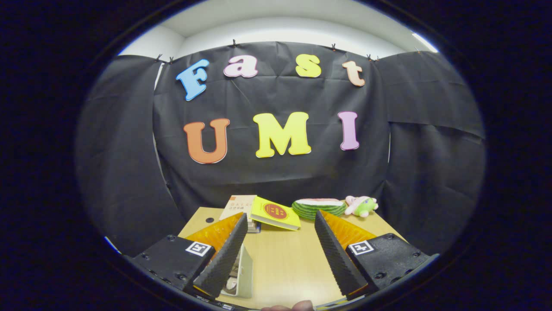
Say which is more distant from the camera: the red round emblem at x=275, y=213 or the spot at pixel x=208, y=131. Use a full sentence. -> Seen from the camera, of the red round emblem at x=275, y=213 and the spot at pixel x=208, y=131 the further one is the spot at pixel x=208, y=131.
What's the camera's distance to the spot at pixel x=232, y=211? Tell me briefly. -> The depth of the spot at pixel x=232, y=211 is 0.634m.
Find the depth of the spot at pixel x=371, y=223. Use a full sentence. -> Measured from the camera, the spot at pixel x=371, y=223 is 0.574m away.
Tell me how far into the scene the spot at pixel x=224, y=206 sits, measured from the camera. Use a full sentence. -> The spot at pixel x=224, y=206 lies at roughly 0.920m from the camera.
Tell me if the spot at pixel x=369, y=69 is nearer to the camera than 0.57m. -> No.
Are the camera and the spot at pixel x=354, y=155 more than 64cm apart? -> Yes.
